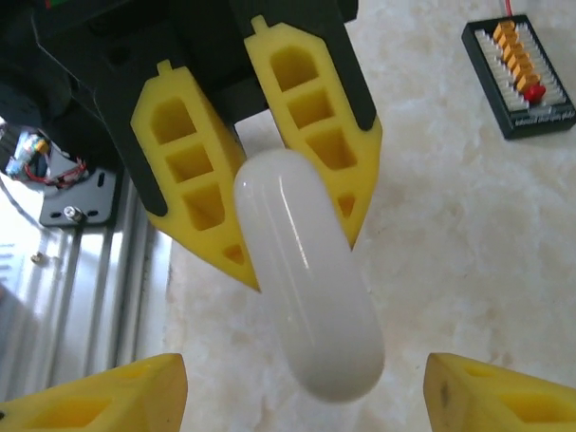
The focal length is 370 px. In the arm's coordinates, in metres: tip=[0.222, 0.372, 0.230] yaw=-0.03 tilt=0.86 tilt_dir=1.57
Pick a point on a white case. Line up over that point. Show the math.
White case: pixel (309, 285)
Where the gripper would land: (306, 372)
Offset right in the image ≈ 0.002 m
Offset up in the image ≈ 0.015 m
Image right, in the arm's axes = (cos(yaw), sin(yaw)) = (cos(-0.03), sin(-0.03)) = (1.000, -0.030)
Image up, in the arm's axes = (-sin(yaw), cos(yaw)) = (0.030, 1.000)
Move = offset right × image right + offset up × image up = 0.002 × (1.000, -0.030) + 0.015 × (0.030, 1.000) = (0.002, 0.015) m
Target = tip + move = (0.222, 0.372) + (0.002, 0.015) = (0.224, 0.387) m
Distance to move = √(0.002² + 0.015²) = 0.015 m
Lined up before moving (within 0.02 m)? 0.015 < 0.02, so yes
